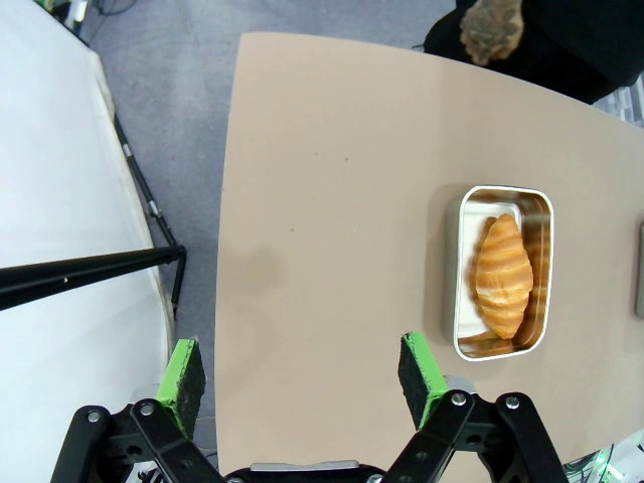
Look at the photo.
Input: whats closer to the camera the spot at (262, 13) or the croissant at (502, 275)
Reply in plain English.
Output: Closer: the croissant at (502, 275)
Input: Determine whether the spot at (292, 171) is positioned at a distance of less than 0.2 m from the camera.
Output: No.
Input: What depth would a depth sensor at the camera report for the spot at (199, 270) in m? Reply in plain English.
Output: 1.327 m.
Input: What's the camera's distance to the spot at (311, 439) in m? Reply in plain English.
Output: It's 0.399 m away.
